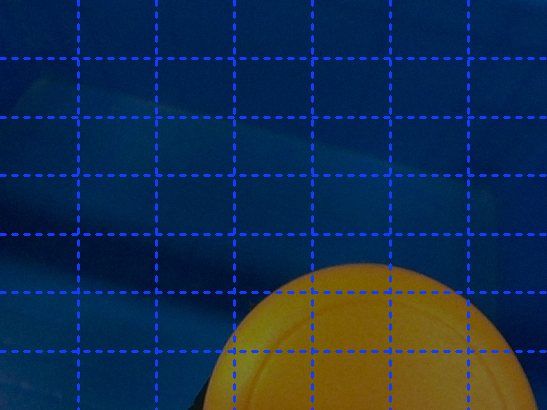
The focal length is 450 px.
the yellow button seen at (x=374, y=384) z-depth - 61 millimetres
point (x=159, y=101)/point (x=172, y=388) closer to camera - point (x=172, y=388)
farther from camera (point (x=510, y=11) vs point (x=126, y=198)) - point (x=126, y=198)
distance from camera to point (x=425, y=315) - 64 millimetres
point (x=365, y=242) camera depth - 335 millimetres
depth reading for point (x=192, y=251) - 327 millimetres
